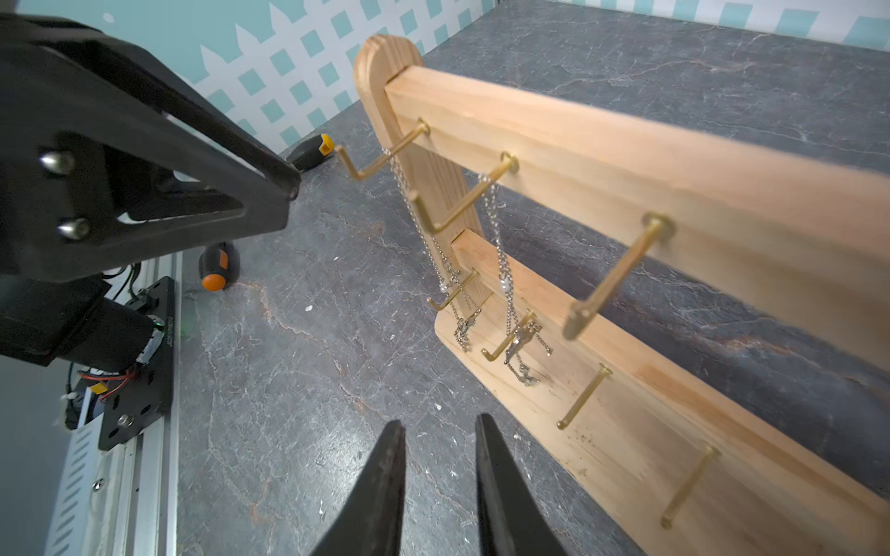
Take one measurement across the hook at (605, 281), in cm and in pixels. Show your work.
Physical size: about 3.1 cm
Edges: (564, 326), (666, 216)
Apparent size = sqrt((666 - 564)^2 + (326 - 216)^2) = 150 px
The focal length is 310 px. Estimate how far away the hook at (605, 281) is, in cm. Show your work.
Distance = focal length * physical size / apparent size = 310 * 3.1 / 150 = 6.4 cm
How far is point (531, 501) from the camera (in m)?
0.064
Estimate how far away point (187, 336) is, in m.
0.363
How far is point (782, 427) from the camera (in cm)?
17.4
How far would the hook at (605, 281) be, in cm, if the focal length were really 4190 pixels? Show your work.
Distance = focal length * physical size / apparent size = 4190 * 3.1 / 150 = 86.6 cm
